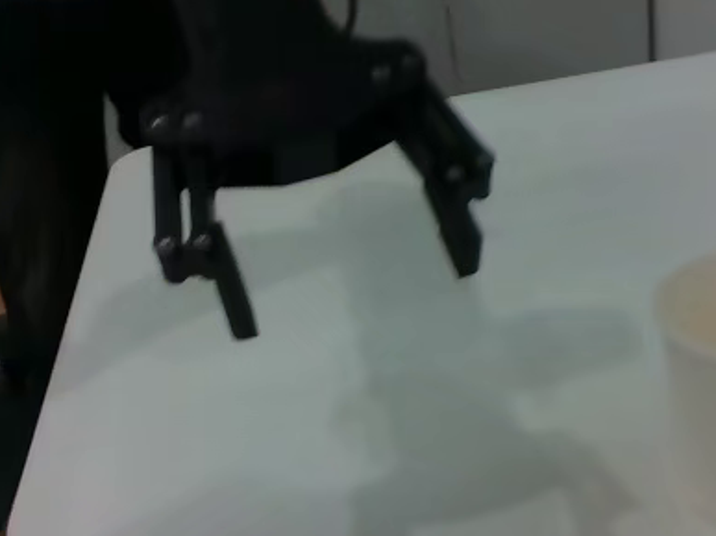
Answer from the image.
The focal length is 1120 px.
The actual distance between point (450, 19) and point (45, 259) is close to 1.055m.
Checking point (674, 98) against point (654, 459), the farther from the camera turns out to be point (674, 98).
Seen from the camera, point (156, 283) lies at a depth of 0.622m.
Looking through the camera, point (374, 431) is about 0.484m away.
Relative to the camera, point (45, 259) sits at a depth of 1.440m.
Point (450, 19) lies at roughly 2.193m from the camera.
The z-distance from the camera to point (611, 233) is 0.602m.
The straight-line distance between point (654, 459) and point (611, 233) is 0.188m.
